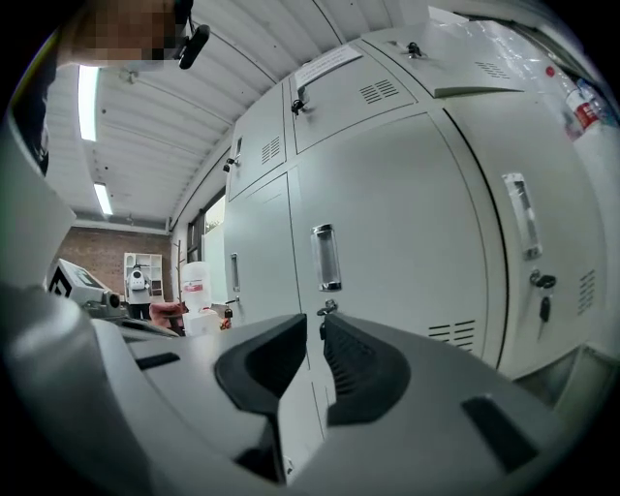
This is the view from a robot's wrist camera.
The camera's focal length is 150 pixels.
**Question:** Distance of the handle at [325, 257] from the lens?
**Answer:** 240 mm.

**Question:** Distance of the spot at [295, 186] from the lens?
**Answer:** 286 mm.

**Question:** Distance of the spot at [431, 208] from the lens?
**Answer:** 160 mm.

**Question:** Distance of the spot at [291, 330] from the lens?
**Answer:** 83 mm.

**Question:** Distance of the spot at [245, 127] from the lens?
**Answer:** 457 mm.

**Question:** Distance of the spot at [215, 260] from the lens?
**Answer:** 2178 mm.

